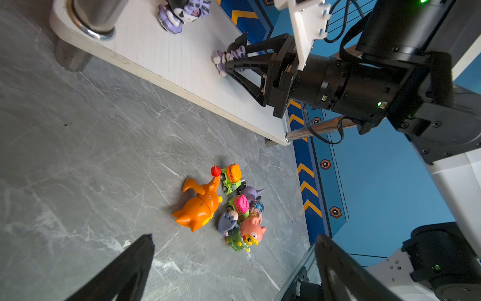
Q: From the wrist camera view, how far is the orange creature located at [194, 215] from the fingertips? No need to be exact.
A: 14 cm
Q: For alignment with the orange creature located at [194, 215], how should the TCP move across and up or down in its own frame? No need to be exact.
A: 5 cm left / 8 cm down
